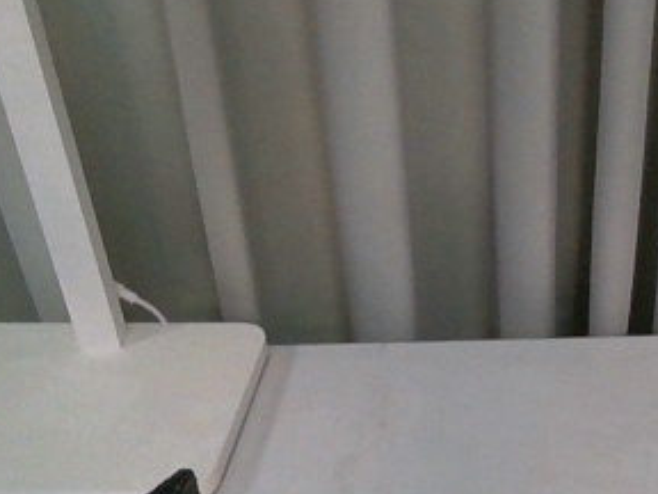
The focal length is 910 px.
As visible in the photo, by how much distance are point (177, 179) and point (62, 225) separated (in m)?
0.10

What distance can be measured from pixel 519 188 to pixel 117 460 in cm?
28.8

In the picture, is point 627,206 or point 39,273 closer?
point 627,206

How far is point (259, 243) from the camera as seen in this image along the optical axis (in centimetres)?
65.1

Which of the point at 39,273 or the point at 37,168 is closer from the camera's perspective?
the point at 37,168

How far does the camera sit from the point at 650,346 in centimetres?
56.1

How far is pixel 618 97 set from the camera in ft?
1.74

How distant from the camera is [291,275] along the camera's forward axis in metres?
0.66

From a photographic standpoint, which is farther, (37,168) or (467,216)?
(467,216)

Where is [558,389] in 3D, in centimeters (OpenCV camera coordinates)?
(13.8, 8.6, 53.4)

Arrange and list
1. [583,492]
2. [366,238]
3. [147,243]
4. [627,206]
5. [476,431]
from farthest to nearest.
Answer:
[147,243], [366,238], [627,206], [476,431], [583,492]

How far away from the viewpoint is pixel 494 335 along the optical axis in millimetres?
658

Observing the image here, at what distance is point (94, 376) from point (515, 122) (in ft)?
0.98

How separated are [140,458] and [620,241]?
0.32 metres

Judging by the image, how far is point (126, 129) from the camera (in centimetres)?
63.2

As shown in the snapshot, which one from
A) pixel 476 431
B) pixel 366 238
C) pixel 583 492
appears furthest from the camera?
pixel 366 238

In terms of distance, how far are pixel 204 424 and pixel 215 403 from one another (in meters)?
0.02

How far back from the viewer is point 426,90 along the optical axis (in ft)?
1.91

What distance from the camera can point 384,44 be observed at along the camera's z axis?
0.55 metres

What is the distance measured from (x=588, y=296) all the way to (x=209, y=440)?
279mm

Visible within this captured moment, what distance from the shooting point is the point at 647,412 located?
503 millimetres

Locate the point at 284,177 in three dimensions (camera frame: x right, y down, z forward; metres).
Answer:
(-0.028, -0.046, 0.627)

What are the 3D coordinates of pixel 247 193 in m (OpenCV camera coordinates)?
(-0.052, -0.036, 0.634)
